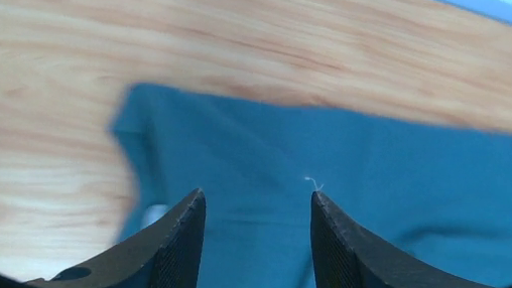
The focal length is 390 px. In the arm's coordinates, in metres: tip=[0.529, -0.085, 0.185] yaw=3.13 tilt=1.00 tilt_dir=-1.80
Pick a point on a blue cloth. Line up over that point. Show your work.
Blue cloth: pixel (476, 202)
Where the gripper would land: (190, 198)
Error right in the image ≈ 0.290 m
Error up in the image ≈ -0.005 m
Image right, in the arm's axes = (cos(yaw), sin(yaw)) = (cos(3.13), sin(3.13)) = (-1.000, 0.012)
Image up, in the arm's axes = (-sin(yaw), cos(yaw)) = (-0.012, -1.000)
Move = error right × image right + error up × image up = 0.290 × (-1.000, 0.012) + (-0.005) × (-0.012, -1.000) = (-0.290, 0.008) m
New position = tip + move = (0.529, -0.085) + (-0.290, 0.008) = (0.239, -0.077) m
Length of the move = √((-0.290)² + 0.008²) = 0.290 m
Lined up before moving (within 0.02 m)? 0.290 ≥ 0.02, so no
